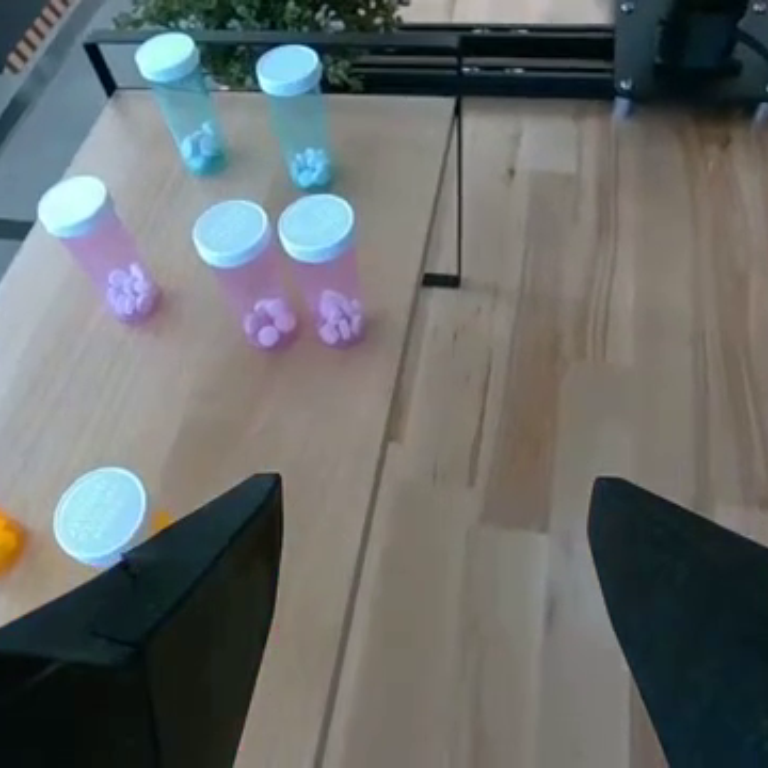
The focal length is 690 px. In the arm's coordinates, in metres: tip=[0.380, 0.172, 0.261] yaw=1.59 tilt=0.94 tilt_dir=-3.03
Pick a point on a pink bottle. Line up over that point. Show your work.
Pink bottle: pixel (75, 212)
Where the gripper would land: (480, 738)
Error right in the image ≈ -0.134 m
Error up in the image ≈ 0.153 m
Image right, in the arm's axes = (cos(yaw), sin(yaw)) = (cos(1.59), sin(1.59)) = (-0.019, 1.000)
Image up, in the arm's axes = (-sin(yaw), cos(yaw)) = (-1.000, -0.019)
Move = error right × image right + error up × image up = -0.134 × (-0.019, 1.000) + 0.153 × (-1.000, -0.019) = (-0.150, -0.137) m
Target = tip + move = (0.380, 0.172) + (-0.150, -0.137) = (0.230, 0.035) m
Distance to move = √((-0.150)² + (-0.137)²) = 0.203 m
Lined up already (within 0.02 m)? 0.203 ≥ 0.02, so no
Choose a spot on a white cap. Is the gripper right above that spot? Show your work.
White cap: pixel (289, 71)
Where the gripper would land: (480, 738)
Error right in the image ≈ -0.057 m
Error up in the image ≈ 0.220 m
Image right, in the arm's axes = (cos(yaw), sin(yaw)) = (cos(1.59), sin(1.59)) = (-0.019, 1.000)
Image up, in the arm's axes = (-sin(yaw), cos(yaw)) = (-1.000, -0.019)
Move = error right × image right + error up × image up = -0.057 × (-0.019, 1.000) + 0.220 × (-1.000, -0.019) = (-0.219, -0.061) m
Target = tip + move = (0.380, 0.172) + (-0.219, -0.061) = (0.161, 0.111) m
Distance to move = √((-0.219)² + (-0.061)²) = 0.227 m
Lined up (within 0.02 m)? 0.227 ≥ 0.02, so no
